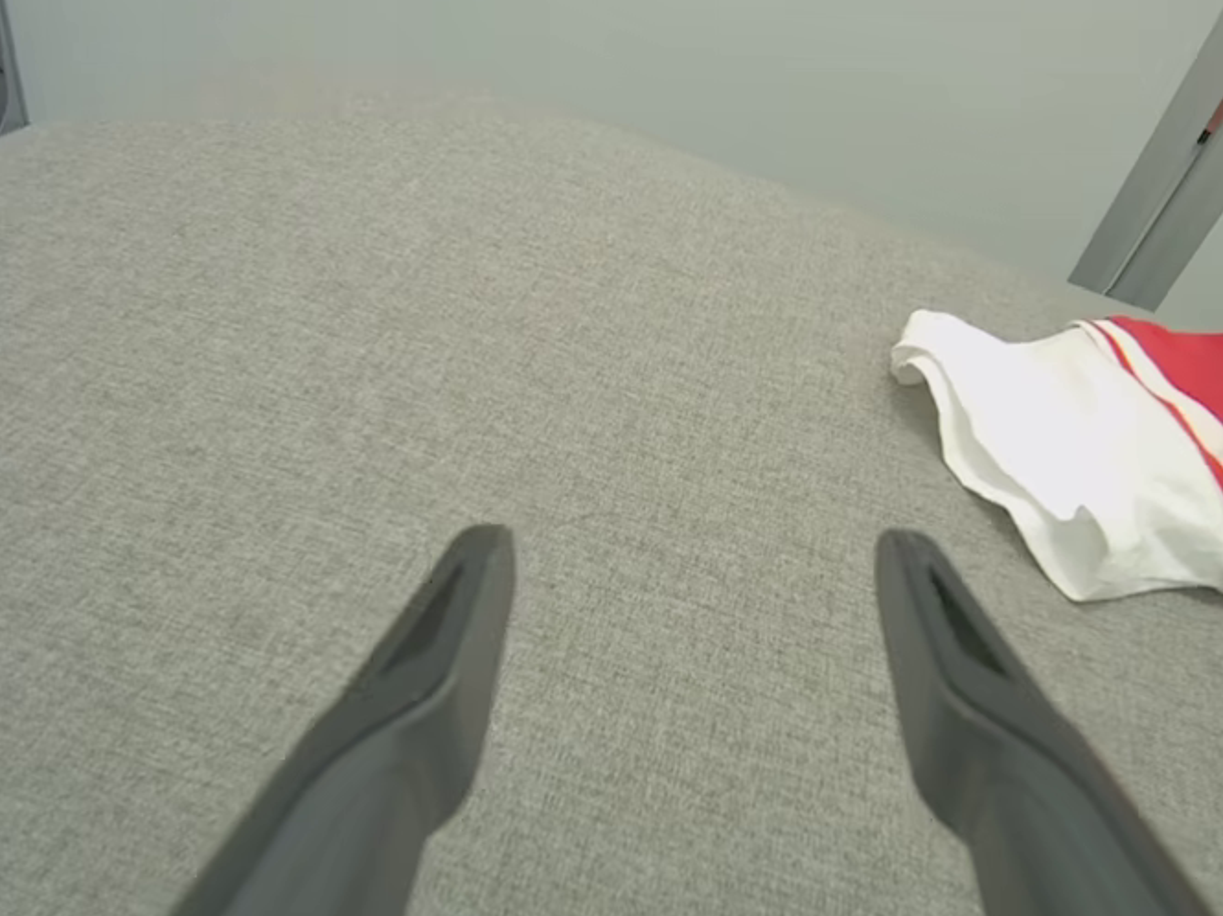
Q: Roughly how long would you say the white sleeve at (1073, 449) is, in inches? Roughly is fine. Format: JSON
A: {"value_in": 4}
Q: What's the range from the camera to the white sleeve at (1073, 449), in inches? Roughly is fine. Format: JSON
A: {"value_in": 10}
